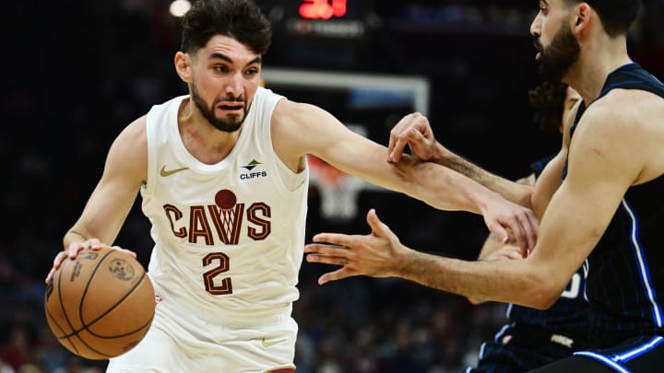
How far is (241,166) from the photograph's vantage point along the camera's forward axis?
29.2 ft

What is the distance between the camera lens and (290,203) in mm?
8945

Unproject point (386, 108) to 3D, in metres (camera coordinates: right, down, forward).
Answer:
(0.61, -0.87, 20.80)

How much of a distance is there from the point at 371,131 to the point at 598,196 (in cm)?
1361

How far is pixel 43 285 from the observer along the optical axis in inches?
1032

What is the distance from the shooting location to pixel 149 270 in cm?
944

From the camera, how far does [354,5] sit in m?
18.7

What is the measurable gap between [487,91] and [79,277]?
27.0 m

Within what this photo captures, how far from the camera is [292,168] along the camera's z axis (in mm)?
8969

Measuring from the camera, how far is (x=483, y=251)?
11.0 meters

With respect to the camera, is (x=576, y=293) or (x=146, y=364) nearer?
(x=146, y=364)

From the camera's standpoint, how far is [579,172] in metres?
6.95

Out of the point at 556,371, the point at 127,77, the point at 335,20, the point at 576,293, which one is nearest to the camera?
the point at 556,371

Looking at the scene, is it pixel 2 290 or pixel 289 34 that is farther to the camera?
pixel 2 290

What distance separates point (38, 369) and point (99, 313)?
44.0ft

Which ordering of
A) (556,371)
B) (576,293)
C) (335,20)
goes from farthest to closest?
(335,20)
(576,293)
(556,371)

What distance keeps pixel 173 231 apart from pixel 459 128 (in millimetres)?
24781

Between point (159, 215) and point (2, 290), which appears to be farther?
point (2, 290)

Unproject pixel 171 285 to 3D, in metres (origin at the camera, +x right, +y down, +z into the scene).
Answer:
(-0.77, 0.48, 9.09)

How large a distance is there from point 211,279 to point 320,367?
49.5 feet

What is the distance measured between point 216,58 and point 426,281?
75.4 inches

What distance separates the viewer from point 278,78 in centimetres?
1989

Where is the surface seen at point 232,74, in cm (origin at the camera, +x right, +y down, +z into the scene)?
(-47, -53, 882)
